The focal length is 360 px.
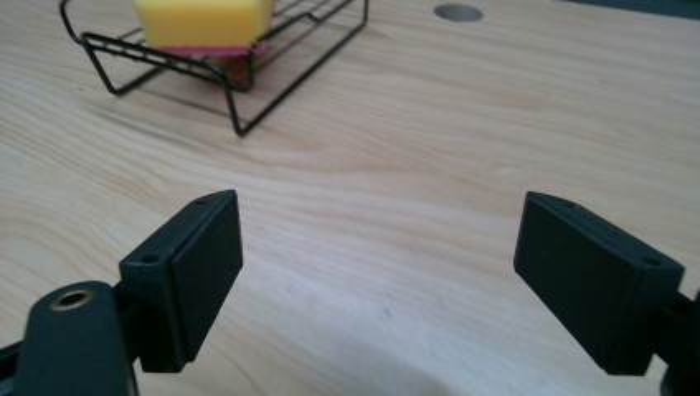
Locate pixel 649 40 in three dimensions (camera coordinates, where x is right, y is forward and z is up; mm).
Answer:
(270, 319, 142)

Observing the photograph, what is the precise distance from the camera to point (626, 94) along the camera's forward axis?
0.258 m

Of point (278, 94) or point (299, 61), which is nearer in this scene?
point (278, 94)

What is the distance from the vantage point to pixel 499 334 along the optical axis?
0.139m

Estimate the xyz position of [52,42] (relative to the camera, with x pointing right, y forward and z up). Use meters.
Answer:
(-0.255, 0.305, 0.135)

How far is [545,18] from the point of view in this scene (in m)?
0.352

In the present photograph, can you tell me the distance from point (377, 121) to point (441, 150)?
0.046m

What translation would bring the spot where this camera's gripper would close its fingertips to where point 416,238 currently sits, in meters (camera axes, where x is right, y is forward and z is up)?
(0.023, 0.057, -0.010)

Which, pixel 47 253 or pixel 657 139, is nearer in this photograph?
pixel 47 253

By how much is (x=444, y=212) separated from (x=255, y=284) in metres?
0.097

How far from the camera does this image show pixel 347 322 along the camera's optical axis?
14.1cm

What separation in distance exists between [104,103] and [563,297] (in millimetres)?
283

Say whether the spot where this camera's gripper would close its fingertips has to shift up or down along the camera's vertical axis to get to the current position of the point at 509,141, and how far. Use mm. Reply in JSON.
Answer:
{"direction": "up", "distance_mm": 44}

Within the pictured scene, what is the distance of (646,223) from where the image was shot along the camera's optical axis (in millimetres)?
177

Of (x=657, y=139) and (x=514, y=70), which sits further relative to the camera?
(x=514, y=70)

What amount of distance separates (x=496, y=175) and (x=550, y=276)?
0.123 meters

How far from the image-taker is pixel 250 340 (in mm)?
136

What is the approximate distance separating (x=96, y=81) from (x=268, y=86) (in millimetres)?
128

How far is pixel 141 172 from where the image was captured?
0.648ft

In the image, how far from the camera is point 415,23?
0.338 m

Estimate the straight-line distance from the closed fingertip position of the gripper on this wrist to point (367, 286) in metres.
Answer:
0.049

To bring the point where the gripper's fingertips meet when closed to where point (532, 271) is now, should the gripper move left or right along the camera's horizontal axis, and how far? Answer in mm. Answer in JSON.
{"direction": "right", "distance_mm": 38}

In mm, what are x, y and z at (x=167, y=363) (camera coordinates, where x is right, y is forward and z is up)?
(-34, 67, -31)

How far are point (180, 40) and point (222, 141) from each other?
62mm

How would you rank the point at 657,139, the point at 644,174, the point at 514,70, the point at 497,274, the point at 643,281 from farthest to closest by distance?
the point at 514,70 → the point at 657,139 → the point at 644,174 → the point at 497,274 → the point at 643,281

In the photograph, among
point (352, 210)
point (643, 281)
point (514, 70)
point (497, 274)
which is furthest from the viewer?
point (514, 70)

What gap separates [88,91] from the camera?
25.3 centimetres
